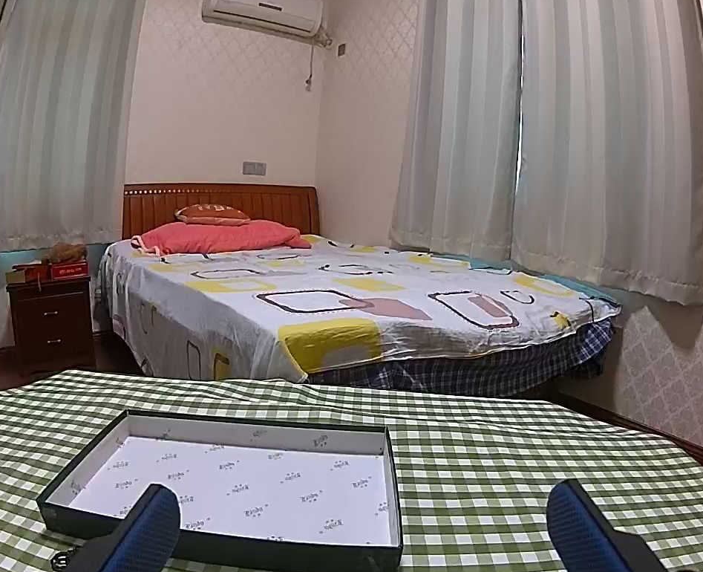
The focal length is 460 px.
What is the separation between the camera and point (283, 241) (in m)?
2.554

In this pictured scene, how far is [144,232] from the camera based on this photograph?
251.8cm

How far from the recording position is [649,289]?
1459 millimetres

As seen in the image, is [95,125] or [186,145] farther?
[186,145]

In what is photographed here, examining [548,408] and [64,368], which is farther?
[64,368]

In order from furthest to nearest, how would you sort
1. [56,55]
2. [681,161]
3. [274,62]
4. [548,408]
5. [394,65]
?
[274,62]
[394,65]
[56,55]
[681,161]
[548,408]

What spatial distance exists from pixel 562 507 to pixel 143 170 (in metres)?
2.890

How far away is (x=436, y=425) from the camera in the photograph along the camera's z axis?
578 mm

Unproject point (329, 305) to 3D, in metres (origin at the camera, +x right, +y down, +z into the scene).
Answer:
(-0.049, 0.043, 1.012)

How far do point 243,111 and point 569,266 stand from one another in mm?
2278

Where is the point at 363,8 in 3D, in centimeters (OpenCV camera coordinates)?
(7.3, -198.8, 279.8)

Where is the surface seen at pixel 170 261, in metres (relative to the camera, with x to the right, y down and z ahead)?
(-0.803, -0.131, 1.922)

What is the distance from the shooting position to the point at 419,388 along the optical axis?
97.5cm

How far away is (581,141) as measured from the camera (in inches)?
63.80

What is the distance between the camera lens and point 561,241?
5.724 ft

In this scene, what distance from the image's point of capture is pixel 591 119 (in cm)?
157.6

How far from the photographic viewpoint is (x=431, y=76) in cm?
226.4

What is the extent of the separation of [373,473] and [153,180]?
2.616 metres

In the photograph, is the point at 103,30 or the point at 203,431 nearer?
the point at 203,431

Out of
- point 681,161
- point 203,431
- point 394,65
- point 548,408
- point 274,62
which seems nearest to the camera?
point 203,431

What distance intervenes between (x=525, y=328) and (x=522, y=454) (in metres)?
0.792

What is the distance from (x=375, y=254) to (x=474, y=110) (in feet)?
2.954

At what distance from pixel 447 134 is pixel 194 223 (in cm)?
141.0
